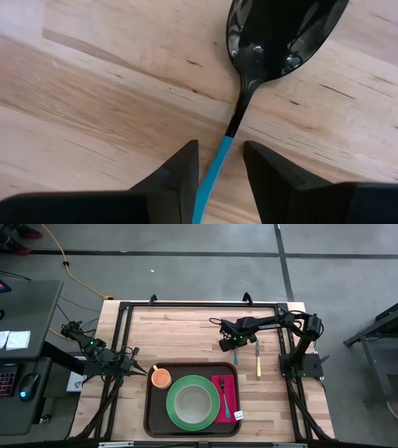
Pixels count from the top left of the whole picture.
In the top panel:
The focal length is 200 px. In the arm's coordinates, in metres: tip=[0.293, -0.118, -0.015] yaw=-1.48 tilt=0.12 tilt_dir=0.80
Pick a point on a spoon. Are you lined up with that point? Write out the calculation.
Spoon: pixel (273, 38)
Going straight down, the gripper lands at: (221, 146)
Offset right in the picture ≈ 0.020 m
Offset up in the picture ≈ 0.055 m
Picture right, in the arm's axes = (cos(yaw), sin(yaw)) = (cos(-1.48), sin(-1.48)) = (0.091, -0.996)
Picture up, in the arm's axes = (-sin(yaw), cos(yaw)) = (0.996, 0.091)
Move = offset right × picture right + offset up × picture up = 0.020 × (0.091, -0.996) + 0.055 × (0.996, 0.091) = (0.057, -0.015) m
Target = tip + move = (0.293, -0.118) + (0.057, -0.015) = (0.350, -0.133) m
Length of the move = √(0.057² + (-0.015)²) = 0.059 m
Lined up (within 0.02 m)? 0.059 ≥ 0.02, so no
